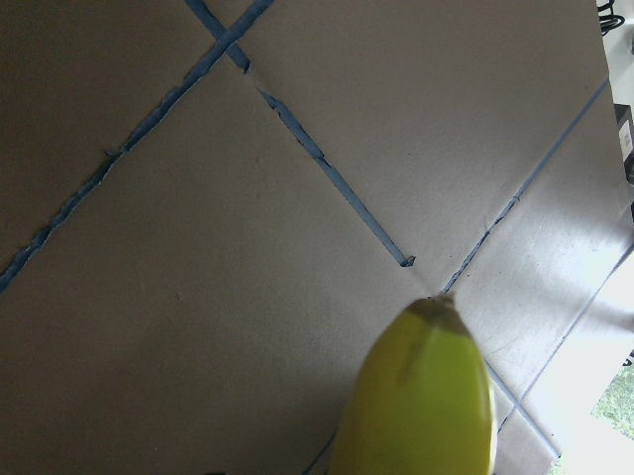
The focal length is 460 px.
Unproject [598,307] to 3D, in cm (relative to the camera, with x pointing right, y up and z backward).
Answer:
(55.4, -13.2, -90.6)

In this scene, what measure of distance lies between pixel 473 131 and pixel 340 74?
194 mm

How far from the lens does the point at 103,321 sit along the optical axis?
33.7cm

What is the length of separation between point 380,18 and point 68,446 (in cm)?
42.6

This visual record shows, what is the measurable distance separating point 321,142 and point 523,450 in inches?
33.39

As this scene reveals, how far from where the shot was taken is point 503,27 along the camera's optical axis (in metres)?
0.48

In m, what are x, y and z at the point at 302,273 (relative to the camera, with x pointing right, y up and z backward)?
(-0.014, -0.031, -0.432)

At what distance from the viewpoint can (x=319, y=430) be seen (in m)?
0.53

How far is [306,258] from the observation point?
0.43m

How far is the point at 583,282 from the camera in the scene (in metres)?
0.82

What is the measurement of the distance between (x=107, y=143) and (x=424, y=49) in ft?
0.95

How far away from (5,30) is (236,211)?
184mm

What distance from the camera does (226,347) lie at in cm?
41.0

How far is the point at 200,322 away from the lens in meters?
0.39

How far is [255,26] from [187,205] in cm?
13.8

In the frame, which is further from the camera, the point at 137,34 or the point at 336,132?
the point at 336,132

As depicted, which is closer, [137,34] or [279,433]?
[137,34]

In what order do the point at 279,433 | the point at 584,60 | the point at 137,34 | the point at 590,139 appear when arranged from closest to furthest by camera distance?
the point at 137,34, the point at 279,433, the point at 584,60, the point at 590,139

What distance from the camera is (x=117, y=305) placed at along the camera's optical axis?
0.34 m

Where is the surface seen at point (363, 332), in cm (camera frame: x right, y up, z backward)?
(5.1, -10.2, -51.2)

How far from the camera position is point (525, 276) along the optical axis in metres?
0.69

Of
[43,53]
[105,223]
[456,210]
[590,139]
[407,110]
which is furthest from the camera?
[590,139]
